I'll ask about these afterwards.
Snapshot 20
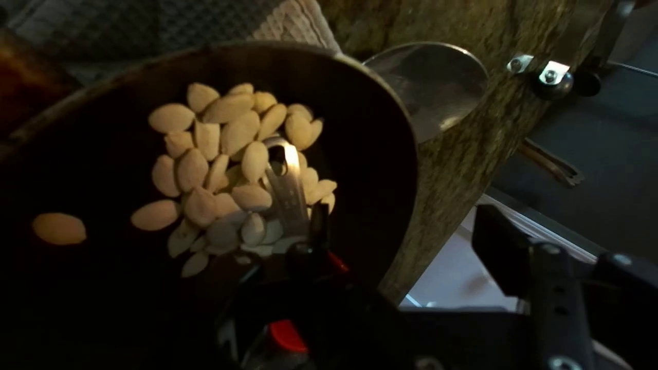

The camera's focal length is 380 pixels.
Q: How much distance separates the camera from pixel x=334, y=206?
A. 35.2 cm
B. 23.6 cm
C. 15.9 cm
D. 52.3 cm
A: B. 23.6 cm
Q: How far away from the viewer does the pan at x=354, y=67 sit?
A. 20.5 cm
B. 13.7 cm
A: B. 13.7 cm
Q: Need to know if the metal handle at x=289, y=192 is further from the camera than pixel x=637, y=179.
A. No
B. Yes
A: A. No
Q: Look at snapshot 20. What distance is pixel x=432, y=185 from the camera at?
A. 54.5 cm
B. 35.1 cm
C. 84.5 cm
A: B. 35.1 cm
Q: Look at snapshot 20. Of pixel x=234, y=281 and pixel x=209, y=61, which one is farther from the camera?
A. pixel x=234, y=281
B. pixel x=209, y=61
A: B. pixel x=209, y=61
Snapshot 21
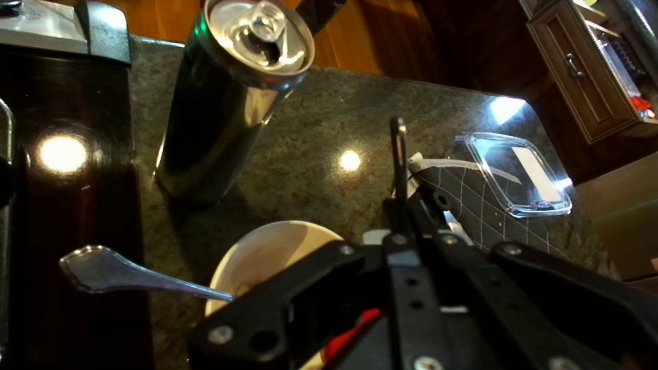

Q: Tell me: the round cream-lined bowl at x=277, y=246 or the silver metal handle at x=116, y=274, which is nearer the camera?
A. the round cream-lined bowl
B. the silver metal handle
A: B. the silver metal handle
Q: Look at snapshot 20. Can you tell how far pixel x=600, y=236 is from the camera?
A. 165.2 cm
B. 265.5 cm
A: A. 165.2 cm
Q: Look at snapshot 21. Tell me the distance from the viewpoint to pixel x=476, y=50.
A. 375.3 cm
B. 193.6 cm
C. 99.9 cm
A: B. 193.6 cm
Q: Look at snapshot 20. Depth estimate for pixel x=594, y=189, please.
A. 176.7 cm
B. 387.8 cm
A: A. 176.7 cm
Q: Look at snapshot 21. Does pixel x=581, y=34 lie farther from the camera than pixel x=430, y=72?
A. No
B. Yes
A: A. No
